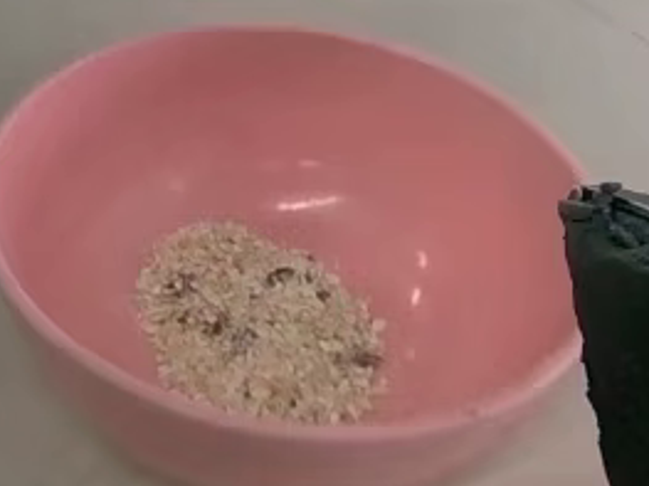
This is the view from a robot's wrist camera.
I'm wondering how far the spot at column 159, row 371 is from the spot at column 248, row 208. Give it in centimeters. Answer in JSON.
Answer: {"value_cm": 5.5}
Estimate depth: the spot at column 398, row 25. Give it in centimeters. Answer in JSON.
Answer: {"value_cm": 38.0}
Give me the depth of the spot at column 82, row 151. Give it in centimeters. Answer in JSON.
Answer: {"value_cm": 24.1}
